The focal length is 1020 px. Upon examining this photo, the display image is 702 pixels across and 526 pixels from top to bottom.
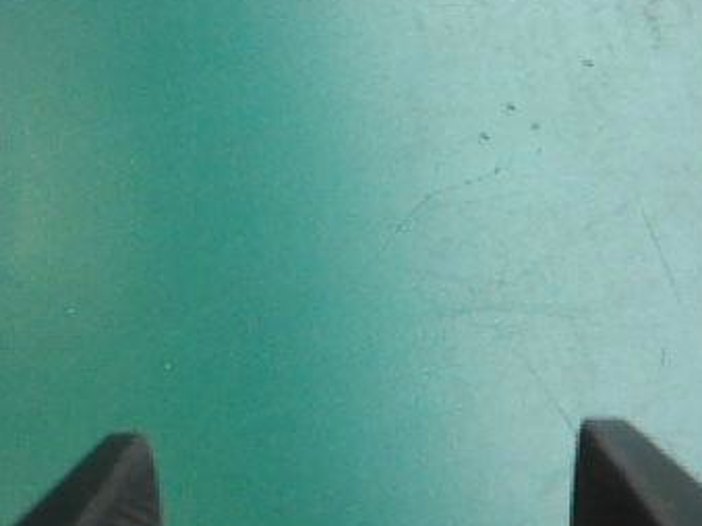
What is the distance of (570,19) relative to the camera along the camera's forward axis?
34.1cm

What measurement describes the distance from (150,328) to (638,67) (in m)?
0.179

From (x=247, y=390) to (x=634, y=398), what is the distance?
0.377 ft

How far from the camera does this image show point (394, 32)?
349 millimetres

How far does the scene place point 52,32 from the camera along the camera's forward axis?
367mm

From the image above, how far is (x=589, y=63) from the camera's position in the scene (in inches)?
13.22

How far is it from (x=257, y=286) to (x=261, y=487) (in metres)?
0.062

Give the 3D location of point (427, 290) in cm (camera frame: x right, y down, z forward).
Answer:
(2.4, 0.9, 31.7)

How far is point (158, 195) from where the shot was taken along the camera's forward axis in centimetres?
34.0

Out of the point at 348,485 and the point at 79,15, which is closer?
the point at 348,485

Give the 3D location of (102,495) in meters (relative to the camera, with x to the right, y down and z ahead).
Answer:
(-0.024, 0.022, 0.100)

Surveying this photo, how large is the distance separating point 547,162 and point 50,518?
253mm

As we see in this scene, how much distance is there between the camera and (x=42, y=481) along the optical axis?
12.31 inches

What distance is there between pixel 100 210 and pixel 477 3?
5.74 inches

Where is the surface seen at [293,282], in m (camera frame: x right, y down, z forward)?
(-0.018, 0.006, 0.324)

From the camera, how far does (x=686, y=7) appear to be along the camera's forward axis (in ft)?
1.106

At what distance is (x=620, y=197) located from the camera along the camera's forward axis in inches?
12.55

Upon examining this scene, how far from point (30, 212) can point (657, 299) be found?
20.4 cm

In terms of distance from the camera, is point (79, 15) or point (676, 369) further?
point (79, 15)

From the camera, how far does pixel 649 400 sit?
0.975 ft
